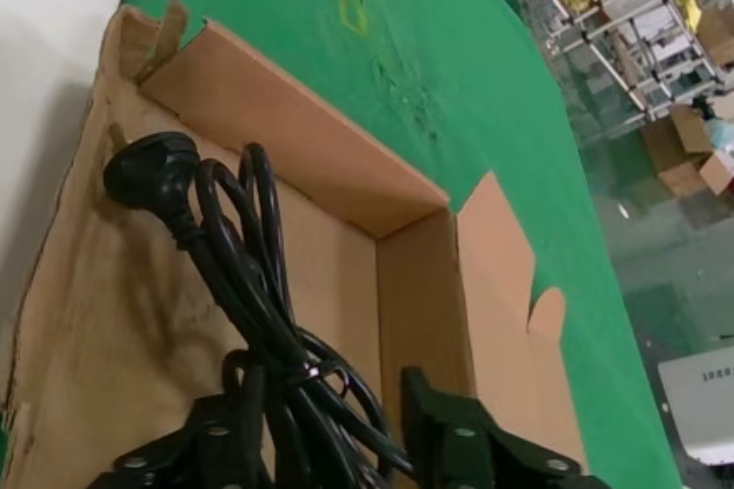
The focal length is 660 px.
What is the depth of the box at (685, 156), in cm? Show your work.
True size ≈ 60.1 cm
Endpoints: (664, 118), (704, 189)
Size in pixels = sqrt((704 - 664)^2 + (189 - 118)^2) = 81 px
Distance from the camera = focal length * true size / size in pixels = 660 * 60.1 / 81 = 489.7 cm
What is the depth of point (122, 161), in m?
0.238
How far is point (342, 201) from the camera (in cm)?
35.5
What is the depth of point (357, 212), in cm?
36.3
